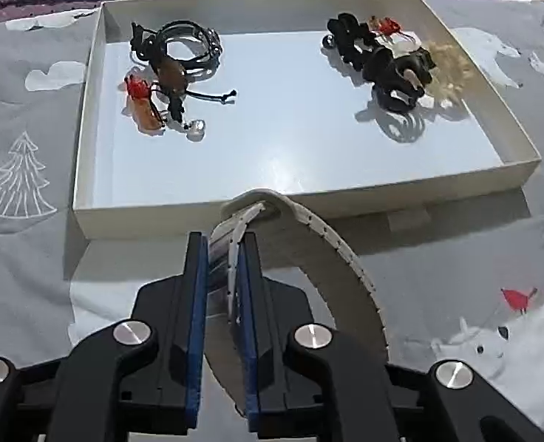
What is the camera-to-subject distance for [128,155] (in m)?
0.315

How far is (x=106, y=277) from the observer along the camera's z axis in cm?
26.1

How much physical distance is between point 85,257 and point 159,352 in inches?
8.15

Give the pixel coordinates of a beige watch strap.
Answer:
(331, 256)

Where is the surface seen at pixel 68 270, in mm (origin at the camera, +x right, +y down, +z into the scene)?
(-122, 34, 260)

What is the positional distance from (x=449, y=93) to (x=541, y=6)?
1.143 ft

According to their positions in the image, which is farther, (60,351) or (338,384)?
(60,351)

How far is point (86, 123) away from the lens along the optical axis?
0.291 meters

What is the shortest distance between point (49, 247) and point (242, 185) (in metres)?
0.135

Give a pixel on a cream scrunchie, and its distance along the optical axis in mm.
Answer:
[446, 75], 382 mm

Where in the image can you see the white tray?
[300,191]

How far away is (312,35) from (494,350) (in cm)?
32.6

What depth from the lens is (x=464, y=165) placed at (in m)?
0.342

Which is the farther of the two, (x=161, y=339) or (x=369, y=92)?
(x=369, y=92)

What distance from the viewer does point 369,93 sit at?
1.245 feet

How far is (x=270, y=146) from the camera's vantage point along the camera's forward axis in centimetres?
33.3

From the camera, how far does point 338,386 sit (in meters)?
0.072

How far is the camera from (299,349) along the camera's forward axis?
81 mm

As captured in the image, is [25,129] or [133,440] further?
[25,129]

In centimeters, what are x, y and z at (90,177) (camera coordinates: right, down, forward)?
(-12.0, -2.6, 28.7)
